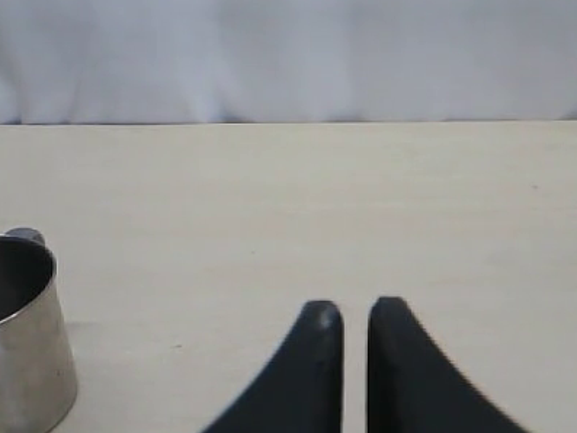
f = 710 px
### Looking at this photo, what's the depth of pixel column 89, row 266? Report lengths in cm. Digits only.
50.5

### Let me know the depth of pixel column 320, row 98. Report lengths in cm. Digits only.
69.9

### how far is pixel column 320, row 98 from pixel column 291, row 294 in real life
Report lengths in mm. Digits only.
285

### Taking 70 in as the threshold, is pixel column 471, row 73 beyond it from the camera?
Nope.

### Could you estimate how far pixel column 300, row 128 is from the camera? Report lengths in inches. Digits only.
27.5

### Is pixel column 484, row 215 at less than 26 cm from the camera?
Nope.

